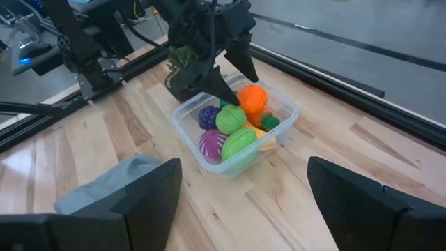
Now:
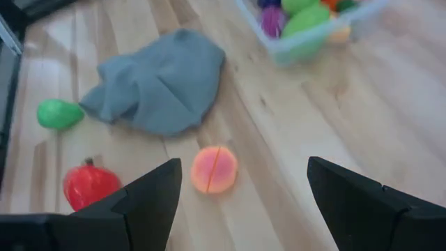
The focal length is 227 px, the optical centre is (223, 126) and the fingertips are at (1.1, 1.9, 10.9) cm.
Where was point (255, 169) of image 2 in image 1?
out of view
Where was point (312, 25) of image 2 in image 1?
[245, 146]
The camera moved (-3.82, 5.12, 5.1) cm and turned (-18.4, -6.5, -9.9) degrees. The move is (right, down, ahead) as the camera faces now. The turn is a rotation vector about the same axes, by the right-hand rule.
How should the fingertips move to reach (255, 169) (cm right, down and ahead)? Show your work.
In image 1: out of view, so can't triangulate
Estimated depth ≈ 26.4 cm
Right of the camera = (x - centre x) × depth / focal length = (255 - 223) × 26.4 / 227 = 3.7 cm
Down from the camera = (y - centre y) × depth / focal length = (169 - 126) × 26.4 / 227 = 5.0 cm
Offset = (right, down, depth) - fingertips = (3.7, 5.0, 26.4) - (1.1, 1.9, 10.9) = (2.6, 3.1, 15.5) cm
Is that point where the fingertips would close? no
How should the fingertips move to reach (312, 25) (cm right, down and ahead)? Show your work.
In image 1: (245, 146)
Lens distortion: small
Corrected for the turn = (245, 146) rotated by (18.4, 6.5, 9.9) degrees = (275, 78)
Disparity in y = 78 - 25 = 53 px
Pixels from centre = 78 - 126 = -48 px
Depth = (focal length × move down - pixels from centre × move ahead) / disparity = (227 × 5.12 - (-48) × 5.1) / 53 = (1162.24 - (-244.8)) / 53 = 1407.04 / 53 = 26.5 cm
Right of the camera ≈ 10.4 cm
Down from the camera ≈ -11.9 cm
Offset = (right, down, depth) - fingertips = (10.4, -11.9, 26.5) - (1.1, 1.9, 10.9) = (9.3, -13.8, 15.6) cm
Is that point where the fingertips would close? no
